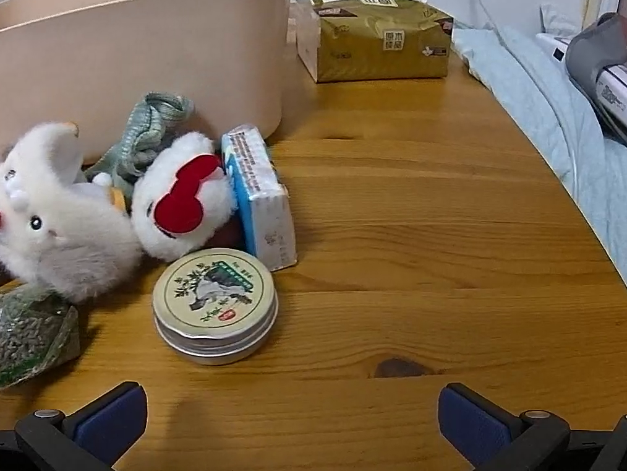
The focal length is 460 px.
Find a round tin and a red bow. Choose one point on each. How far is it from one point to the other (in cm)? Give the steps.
Round tin: at (215, 304), depth ≈ 18.8 cm
Red bow: at (177, 215), depth ≈ 19.0 cm
Difference in the image plane ≈ 4.1 cm
Depth difference = 19.0 − 18.8 = 0.2 cm
Distance = √(difference in the image plane² + depth difference²) = √(4.1² + 0.2²) = 4.1 cm
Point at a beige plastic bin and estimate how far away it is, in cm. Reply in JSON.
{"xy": [78, 49], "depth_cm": 22.5}
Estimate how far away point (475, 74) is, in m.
0.416
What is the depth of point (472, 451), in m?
0.107
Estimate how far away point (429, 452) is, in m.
0.163
